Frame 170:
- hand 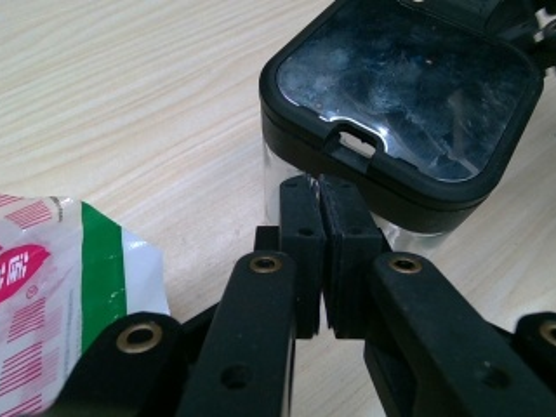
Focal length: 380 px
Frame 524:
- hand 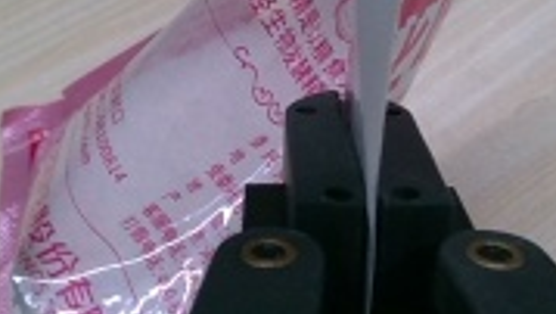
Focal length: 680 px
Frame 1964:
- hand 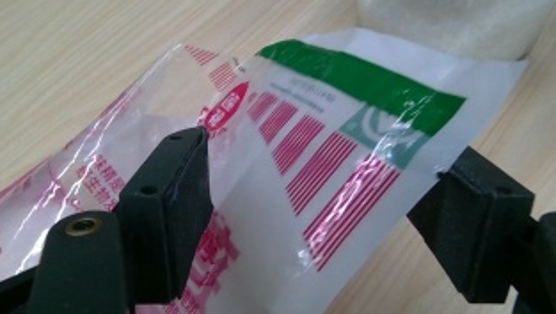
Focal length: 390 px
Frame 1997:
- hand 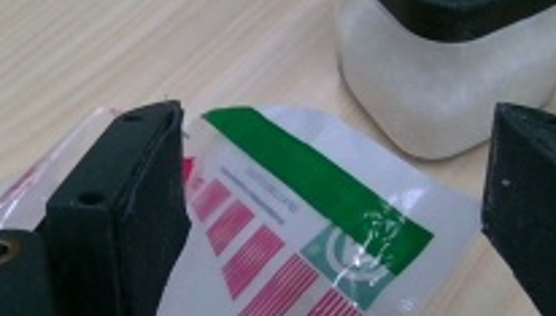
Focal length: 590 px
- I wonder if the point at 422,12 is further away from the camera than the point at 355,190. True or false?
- True.
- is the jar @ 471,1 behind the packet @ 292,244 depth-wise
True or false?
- True.
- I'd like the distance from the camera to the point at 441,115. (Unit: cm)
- Approx. 20.4 cm.
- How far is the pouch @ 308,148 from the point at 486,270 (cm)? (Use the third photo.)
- Approx. 5.2 cm.
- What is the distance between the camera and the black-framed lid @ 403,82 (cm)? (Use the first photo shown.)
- Approx. 11.2 cm.
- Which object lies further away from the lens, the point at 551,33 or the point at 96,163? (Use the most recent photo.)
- The point at 551,33.
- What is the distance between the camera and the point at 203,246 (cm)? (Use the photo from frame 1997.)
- Approx. 15.0 cm.
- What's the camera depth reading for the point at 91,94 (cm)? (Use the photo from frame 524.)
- Approx. 22.5 cm.
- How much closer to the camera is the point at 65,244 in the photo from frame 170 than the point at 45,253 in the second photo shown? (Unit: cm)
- 7.7 cm.
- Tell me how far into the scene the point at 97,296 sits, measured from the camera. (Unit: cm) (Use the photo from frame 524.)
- Approx. 18.8 cm.
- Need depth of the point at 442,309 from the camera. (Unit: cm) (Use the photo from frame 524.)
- Approx. 7.3 cm.
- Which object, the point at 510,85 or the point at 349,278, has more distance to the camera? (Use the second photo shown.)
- The point at 510,85.
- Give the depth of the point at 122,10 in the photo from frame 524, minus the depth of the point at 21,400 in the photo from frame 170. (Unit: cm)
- 14.3 cm.
